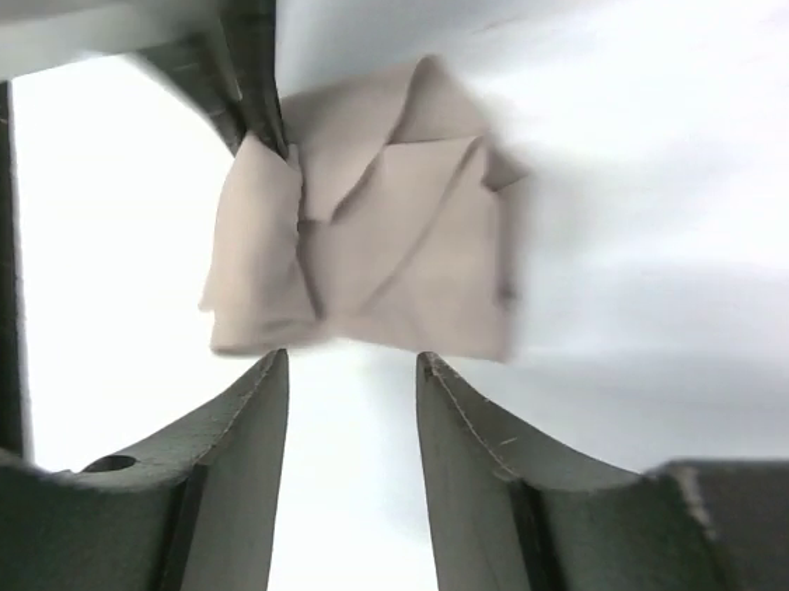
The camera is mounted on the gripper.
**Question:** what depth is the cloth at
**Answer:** ~21.2 cm

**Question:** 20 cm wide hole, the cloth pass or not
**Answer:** yes

